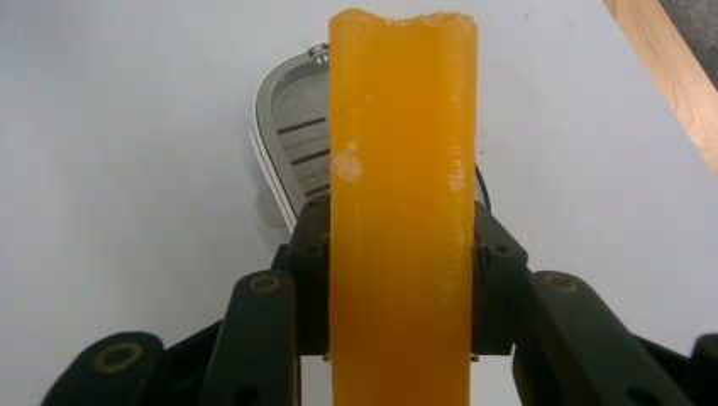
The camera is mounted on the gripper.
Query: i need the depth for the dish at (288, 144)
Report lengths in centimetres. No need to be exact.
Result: I'd say 18 cm.
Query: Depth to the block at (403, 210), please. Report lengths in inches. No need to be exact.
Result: 3 in from the camera.
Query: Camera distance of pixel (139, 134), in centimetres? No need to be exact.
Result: Pixel (139, 134) sits about 21 cm away.
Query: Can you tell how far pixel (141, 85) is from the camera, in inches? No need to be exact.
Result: Estimated at 8 in.
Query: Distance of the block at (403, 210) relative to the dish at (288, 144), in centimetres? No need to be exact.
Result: Approximately 11 cm.
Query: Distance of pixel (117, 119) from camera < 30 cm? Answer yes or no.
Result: yes
